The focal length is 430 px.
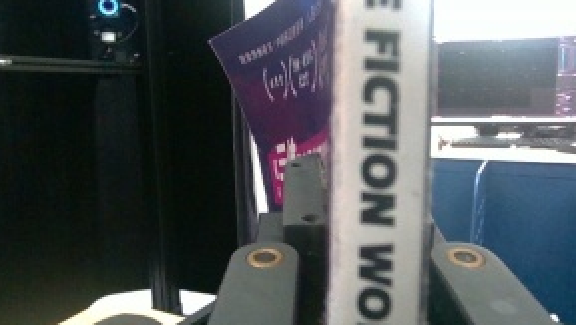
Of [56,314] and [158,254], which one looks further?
[158,254]

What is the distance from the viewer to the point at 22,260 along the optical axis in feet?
4.409

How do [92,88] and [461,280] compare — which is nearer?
[461,280]

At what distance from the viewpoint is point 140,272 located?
1701mm

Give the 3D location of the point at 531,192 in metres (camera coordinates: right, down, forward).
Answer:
(0.209, 0.026, 0.363)

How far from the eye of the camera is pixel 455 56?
1.757m

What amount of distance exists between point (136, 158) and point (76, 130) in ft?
0.776

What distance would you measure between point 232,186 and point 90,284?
611mm

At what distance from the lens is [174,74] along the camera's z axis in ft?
5.360

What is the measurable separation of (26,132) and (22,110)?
6.7 cm

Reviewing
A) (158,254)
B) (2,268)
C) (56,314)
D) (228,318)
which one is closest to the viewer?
(228,318)

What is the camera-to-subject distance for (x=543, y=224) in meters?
0.363

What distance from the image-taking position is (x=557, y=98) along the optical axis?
1.627m

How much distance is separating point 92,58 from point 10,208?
0.554 metres

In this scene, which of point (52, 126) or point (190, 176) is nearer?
point (52, 126)

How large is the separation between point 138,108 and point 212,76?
309mm

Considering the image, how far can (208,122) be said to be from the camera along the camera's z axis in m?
1.621

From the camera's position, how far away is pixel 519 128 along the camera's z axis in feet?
5.631

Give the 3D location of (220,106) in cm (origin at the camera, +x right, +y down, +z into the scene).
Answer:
(-24.7, -20.5, 159.7)

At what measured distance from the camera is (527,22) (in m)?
2.033

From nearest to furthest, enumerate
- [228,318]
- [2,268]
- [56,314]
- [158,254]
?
1. [228,318]
2. [2,268]
3. [56,314]
4. [158,254]

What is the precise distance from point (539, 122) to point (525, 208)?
5.010 feet

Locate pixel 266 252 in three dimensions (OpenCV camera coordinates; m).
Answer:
(-0.004, 0.016, 0.077)
